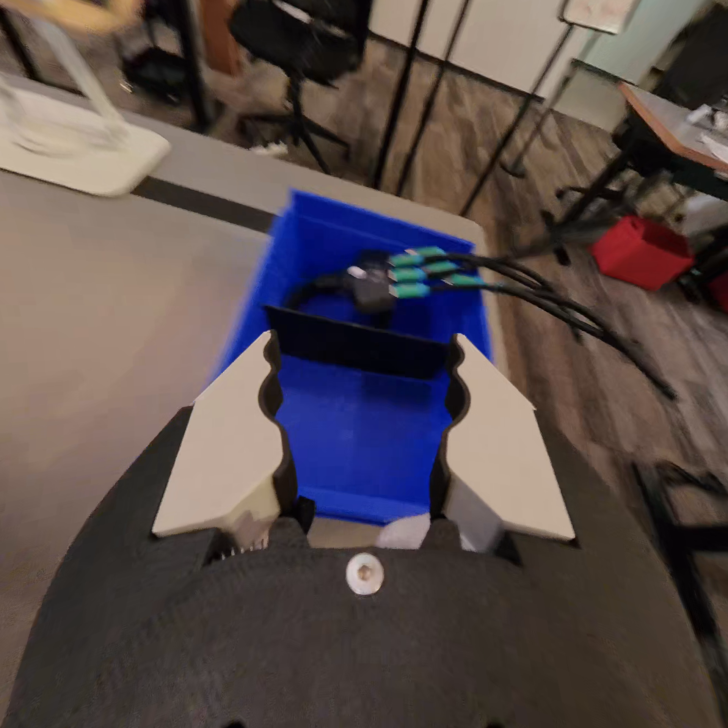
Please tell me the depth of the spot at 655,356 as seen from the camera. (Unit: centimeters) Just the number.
171.9
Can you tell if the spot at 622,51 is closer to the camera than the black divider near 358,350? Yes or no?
No.
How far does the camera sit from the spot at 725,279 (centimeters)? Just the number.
217.0
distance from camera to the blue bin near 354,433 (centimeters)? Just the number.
31.2
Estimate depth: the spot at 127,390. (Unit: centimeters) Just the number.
28.1
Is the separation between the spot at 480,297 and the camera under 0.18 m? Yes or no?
No.
